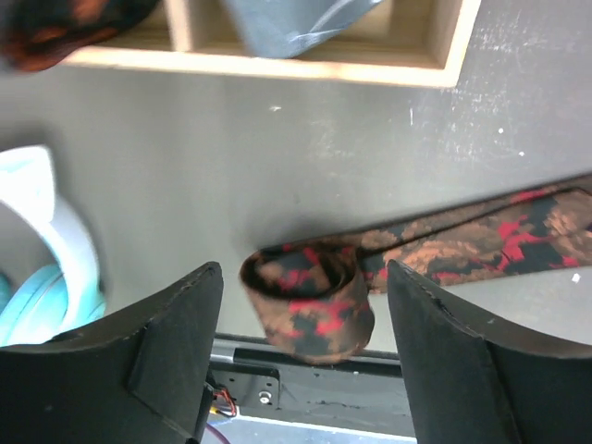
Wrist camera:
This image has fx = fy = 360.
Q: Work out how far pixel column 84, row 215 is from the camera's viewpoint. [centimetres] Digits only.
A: 27.7
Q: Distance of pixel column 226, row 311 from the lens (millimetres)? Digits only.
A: 330
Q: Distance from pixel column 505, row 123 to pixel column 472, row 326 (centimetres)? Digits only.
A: 16.6
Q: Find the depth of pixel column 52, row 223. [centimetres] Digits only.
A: 24.3
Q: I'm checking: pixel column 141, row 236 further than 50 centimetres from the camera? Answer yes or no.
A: No
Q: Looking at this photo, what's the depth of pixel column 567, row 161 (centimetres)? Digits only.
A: 21.4
